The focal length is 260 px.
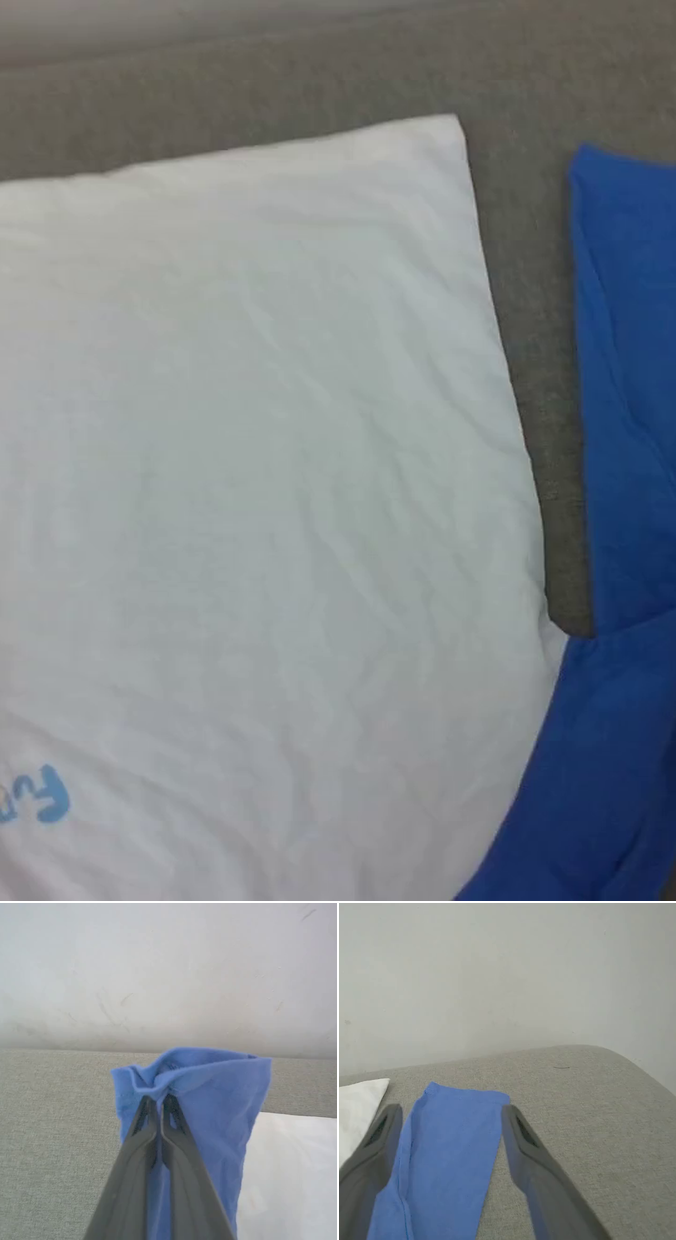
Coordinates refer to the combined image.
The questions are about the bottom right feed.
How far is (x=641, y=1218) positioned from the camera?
0.202 metres

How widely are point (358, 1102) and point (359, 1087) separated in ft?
0.122

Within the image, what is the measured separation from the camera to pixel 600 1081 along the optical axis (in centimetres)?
35.9

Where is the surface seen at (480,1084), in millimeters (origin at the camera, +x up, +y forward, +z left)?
(-17, 341, 35)

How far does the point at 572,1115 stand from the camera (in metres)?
0.293

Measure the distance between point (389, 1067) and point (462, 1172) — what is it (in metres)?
0.377

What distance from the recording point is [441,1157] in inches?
8.93

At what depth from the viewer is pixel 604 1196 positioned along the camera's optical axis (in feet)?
0.703

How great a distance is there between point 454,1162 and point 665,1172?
176 millimetres

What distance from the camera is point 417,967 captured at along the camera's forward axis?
427 millimetres

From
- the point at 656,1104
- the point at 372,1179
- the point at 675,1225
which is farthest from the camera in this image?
the point at 656,1104

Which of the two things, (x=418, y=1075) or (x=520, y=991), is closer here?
(x=418, y=1075)

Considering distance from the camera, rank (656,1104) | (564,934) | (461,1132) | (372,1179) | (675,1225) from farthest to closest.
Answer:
(564,934), (656,1104), (461,1132), (675,1225), (372,1179)

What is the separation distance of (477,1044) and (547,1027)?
14.3 cm

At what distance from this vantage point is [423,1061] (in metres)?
0.527

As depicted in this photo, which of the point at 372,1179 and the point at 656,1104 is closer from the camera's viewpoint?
the point at 372,1179

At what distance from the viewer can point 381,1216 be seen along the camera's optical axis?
0.169 metres

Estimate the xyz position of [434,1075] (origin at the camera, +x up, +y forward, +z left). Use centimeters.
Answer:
(-0.6, 36.4, 10.4)

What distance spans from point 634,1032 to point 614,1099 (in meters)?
0.338

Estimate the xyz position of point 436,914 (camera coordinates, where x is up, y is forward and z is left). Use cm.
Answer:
(24.3, 39.2, 10.8)

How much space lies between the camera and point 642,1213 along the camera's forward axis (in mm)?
205

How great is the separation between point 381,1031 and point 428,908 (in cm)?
22.8

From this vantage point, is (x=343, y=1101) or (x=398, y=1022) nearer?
(x=343, y=1101)
